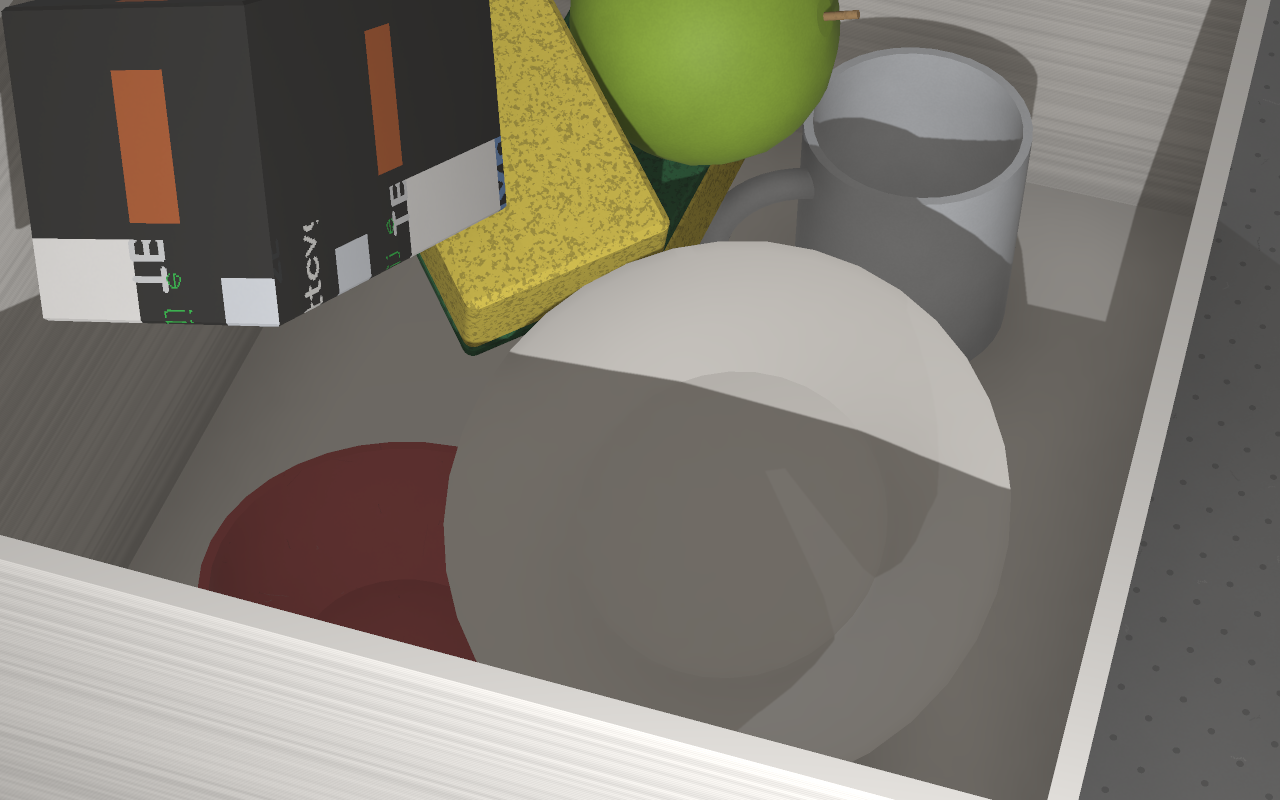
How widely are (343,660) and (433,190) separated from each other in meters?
0.179

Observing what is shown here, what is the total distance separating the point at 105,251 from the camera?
0.585 m

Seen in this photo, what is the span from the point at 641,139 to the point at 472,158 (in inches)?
2.96

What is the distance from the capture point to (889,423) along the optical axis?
680mm

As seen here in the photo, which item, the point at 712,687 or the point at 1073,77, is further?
the point at 1073,77

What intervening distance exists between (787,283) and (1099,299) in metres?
0.200

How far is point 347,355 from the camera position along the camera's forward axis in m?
0.839

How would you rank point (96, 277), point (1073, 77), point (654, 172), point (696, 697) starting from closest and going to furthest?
point (96, 277), point (696, 697), point (654, 172), point (1073, 77)

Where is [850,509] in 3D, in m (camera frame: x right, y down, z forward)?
(0.056, 0.029, 0.679)

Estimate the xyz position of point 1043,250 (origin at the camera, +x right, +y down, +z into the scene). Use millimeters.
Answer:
(138, -51, 870)

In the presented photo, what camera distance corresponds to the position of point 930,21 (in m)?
0.852

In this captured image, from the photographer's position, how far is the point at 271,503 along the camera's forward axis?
28.61 inches

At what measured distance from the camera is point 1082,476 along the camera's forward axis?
2.643 ft

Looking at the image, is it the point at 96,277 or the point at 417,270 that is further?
the point at 417,270

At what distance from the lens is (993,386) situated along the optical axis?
0.830 meters

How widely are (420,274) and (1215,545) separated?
27.8 cm

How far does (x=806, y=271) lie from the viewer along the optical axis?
0.690 metres
